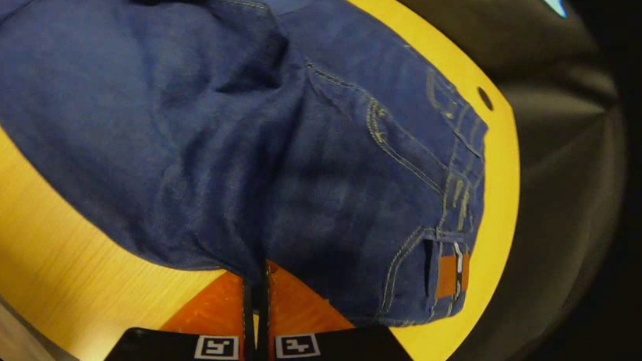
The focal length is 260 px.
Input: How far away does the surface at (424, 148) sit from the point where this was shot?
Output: approximately 23.8 centimetres
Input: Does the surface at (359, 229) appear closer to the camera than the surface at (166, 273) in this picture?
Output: no
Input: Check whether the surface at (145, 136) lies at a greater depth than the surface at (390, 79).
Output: no
